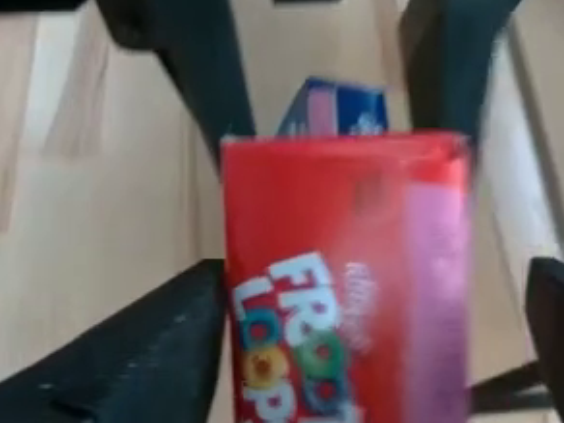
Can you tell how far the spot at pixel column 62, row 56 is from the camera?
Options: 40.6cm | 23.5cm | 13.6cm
40.6cm
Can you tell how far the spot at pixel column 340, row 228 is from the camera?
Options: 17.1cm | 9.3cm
9.3cm
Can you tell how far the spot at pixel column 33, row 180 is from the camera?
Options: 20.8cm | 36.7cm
36.7cm
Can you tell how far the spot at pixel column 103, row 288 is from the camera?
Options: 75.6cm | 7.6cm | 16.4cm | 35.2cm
35.2cm
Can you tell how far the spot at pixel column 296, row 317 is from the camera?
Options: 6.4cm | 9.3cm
9.3cm
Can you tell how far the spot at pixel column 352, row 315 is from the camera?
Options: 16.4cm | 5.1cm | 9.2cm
9.2cm
